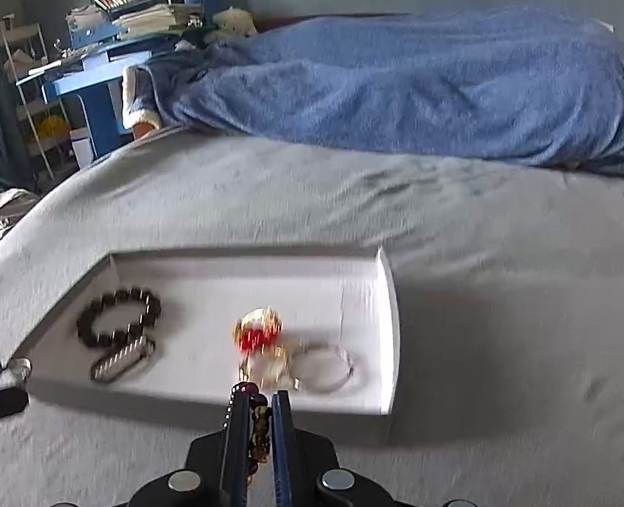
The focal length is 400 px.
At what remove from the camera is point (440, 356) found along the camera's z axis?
290mm

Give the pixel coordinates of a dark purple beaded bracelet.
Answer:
(242, 387)

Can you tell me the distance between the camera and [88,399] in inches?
9.17

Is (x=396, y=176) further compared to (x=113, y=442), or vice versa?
(x=396, y=176)

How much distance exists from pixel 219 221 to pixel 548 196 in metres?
0.541

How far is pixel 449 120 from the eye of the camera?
80.1cm

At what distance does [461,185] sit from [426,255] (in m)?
0.249

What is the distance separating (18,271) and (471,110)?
35.82 inches

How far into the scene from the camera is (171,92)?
97.7 cm

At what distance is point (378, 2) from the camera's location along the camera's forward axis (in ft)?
4.597

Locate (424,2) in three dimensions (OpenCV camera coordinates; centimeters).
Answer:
(49.8, -104.9, 135.9)

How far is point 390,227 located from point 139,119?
800mm

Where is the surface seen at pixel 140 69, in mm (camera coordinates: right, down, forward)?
(-449, -530, 943)

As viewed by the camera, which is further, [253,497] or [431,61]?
[431,61]

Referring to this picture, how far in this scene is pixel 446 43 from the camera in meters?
0.897

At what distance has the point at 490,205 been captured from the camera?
1.783ft

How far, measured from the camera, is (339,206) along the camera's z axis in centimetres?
53.7
